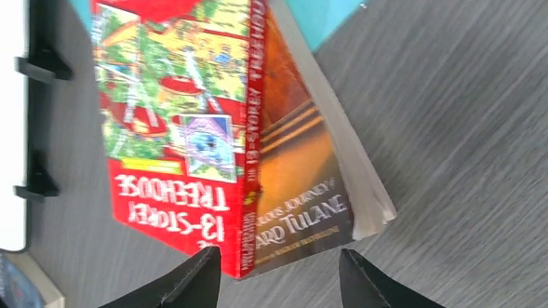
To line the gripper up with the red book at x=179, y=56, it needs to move 0.057 m left.
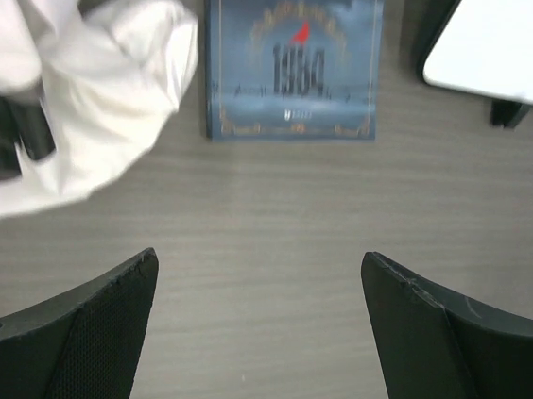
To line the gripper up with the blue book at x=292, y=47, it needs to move 0.022 m right.
